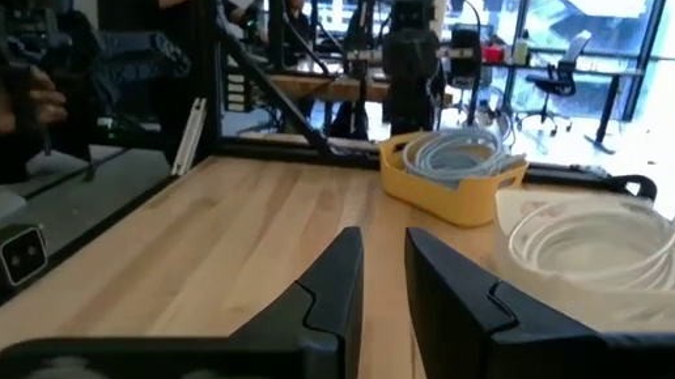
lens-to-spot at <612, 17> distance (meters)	3.99
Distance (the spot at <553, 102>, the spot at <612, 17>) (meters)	0.96
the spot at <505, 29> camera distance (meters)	4.25
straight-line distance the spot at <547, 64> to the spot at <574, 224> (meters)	4.18
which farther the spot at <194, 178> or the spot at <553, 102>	spot at <553, 102>
